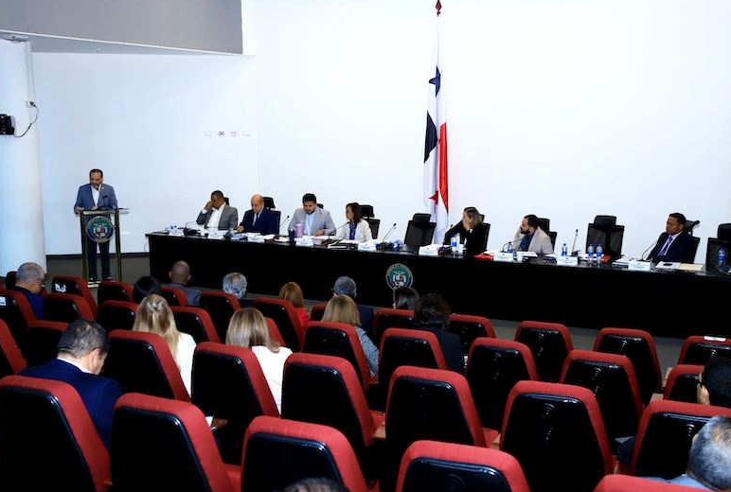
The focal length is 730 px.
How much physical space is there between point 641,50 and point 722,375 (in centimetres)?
752

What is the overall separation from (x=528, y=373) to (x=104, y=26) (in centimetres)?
802

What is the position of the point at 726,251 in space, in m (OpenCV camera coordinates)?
(3.53, 0.05, 7.09)

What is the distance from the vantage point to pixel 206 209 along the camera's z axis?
32.2 ft

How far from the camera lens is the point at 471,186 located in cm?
1043

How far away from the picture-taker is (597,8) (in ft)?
30.8

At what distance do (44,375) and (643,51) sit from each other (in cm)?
855

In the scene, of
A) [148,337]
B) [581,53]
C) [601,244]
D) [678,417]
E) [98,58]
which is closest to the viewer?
[678,417]

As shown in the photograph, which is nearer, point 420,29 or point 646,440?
point 646,440

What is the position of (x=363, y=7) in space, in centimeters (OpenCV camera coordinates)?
(-3, -351, 1068)

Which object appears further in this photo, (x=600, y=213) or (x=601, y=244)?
(x=600, y=213)

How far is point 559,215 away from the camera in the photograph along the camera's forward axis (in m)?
9.93

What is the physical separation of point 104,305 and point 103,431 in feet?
6.82

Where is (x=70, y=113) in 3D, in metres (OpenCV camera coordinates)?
(-4.65, -2.10, 11.45)

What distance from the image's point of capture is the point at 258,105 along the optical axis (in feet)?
37.9

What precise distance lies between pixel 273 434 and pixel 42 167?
35.2 ft

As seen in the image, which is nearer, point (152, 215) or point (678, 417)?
point (678, 417)

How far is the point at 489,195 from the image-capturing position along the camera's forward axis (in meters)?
10.3

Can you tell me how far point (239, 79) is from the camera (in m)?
11.5

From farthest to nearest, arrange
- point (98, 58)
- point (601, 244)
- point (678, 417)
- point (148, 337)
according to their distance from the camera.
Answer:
point (98, 58) → point (601, 244) → point (148, 337) → point (678, 417)

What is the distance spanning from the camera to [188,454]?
2200 mm

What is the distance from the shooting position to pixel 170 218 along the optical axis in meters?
11.8

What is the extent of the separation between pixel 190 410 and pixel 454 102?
28.7ft
